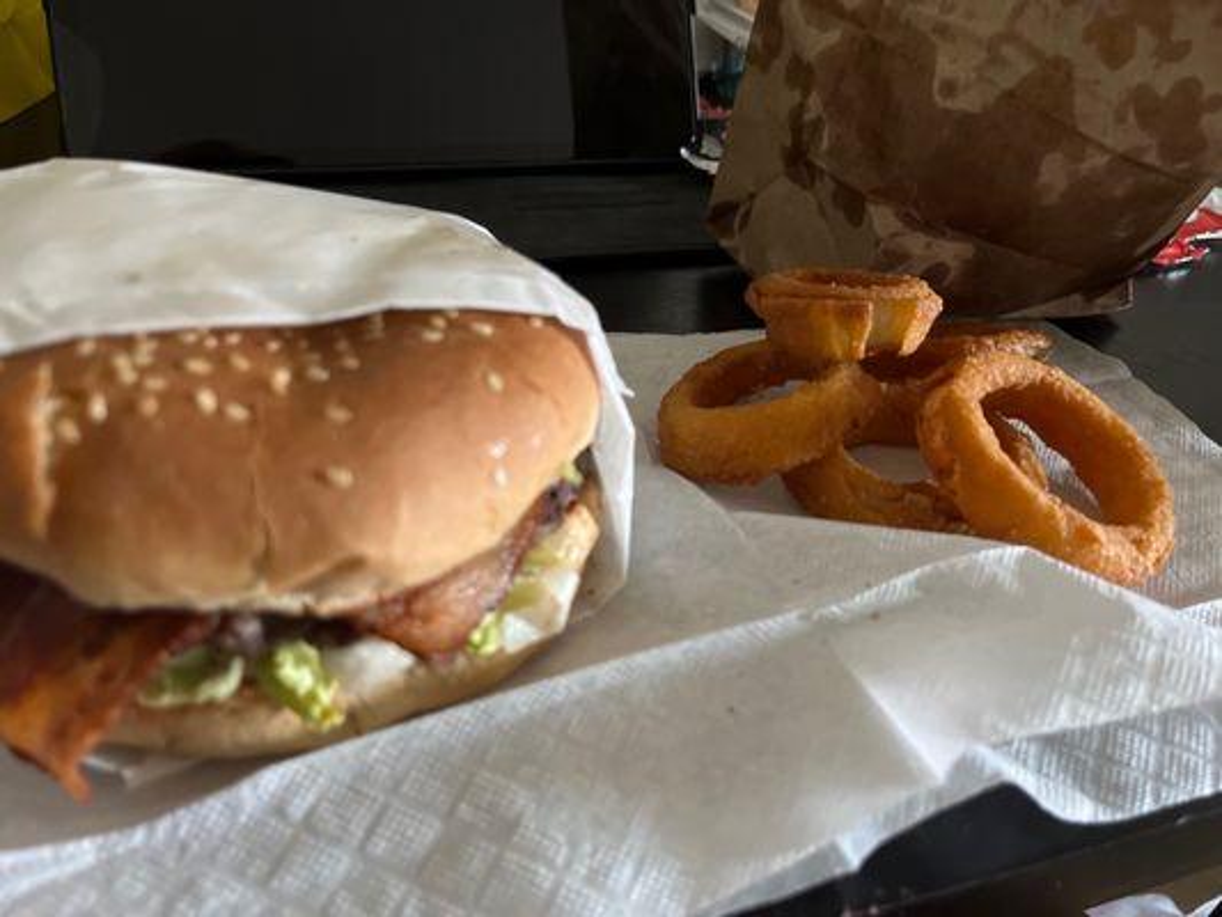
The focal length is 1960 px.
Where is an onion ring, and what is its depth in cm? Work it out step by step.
Location: (888, 496)
Edges: (794, 496), (1039, 464)
Apparent span = sqrt((1039 - 794)^2 + (496 - 464)^2) = 247 px
Actual span ≈ 5.5 cm
Distance from the camera = focal length * actual span / apparent span = 1960 * 5.5 / 247 = 43.6 cm
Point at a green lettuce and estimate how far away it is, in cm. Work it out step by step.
Location: (196, 679)
Edges: (141, 695), (244, 665)
Apparent span = sqrt((244 - 141)^2 + (695 - 665)^2) = 107 px
Actual span ≈ 1.9 cm
Distance from the camera = focal length * actual span / apparent span = 1960 * 1.9 / 107 = 34.8 cm
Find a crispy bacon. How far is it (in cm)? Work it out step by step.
Location: (461, 588)
Edges: (390, 640), (574, 498)
Apparent span = sqrt((574 - 390)^2 + (640 - 498)^2) = 232 px
Actual span ≈ 4.3 cm
Distance from the camera = focal length * actual span / apparent span = 1960 * 4.3 / 232 = 36.3 cm
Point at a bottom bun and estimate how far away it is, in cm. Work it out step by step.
Location: (372, 675)
Edges: (115, 743), (574, 597)
Apparent span = sqrt((574 - 115)^2 + (743 - 597)^2) = 482 px
Actual span ≈ 8.8 cm
Distance from the camera = focal length * actual span / apparent span = 1960 * 8.8 / 482 = 35.8 cm
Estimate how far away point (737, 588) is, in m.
0.395
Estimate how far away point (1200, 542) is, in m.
0.436
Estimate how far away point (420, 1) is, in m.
0.560
